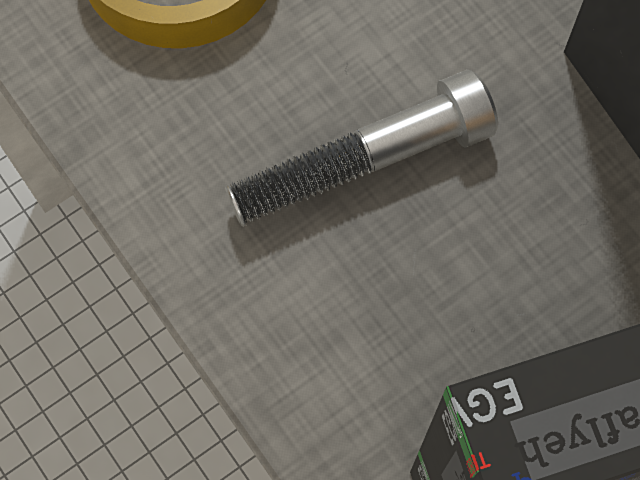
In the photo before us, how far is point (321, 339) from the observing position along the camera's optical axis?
0.531 meters

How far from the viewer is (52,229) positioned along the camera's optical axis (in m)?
1.507

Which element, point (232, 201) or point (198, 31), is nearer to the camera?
point (232, 201)

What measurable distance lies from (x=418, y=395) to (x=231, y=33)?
0.609ft

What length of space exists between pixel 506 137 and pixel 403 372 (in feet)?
0.380

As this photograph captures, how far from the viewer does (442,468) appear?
0.407m

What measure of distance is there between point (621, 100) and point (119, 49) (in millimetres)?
224

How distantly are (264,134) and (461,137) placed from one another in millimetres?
87

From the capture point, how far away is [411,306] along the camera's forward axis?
1.755 feet

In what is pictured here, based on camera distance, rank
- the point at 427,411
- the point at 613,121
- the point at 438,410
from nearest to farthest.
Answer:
the point at 438,410 < the point at 427,411 < the point at 613,121

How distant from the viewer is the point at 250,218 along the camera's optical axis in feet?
1.757

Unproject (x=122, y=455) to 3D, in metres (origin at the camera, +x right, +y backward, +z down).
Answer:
(-0.223, -1.423, 0.243)

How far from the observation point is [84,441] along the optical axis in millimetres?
1428

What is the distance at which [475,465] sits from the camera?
0.338m

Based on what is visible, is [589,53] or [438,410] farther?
[589,53]

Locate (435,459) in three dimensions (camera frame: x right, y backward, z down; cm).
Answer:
(3.8, -41.7, 7.3)

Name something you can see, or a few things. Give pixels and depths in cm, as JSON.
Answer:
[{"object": "bolt", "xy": [372, 147], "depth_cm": 53.1}]

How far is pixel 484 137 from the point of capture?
0.541m
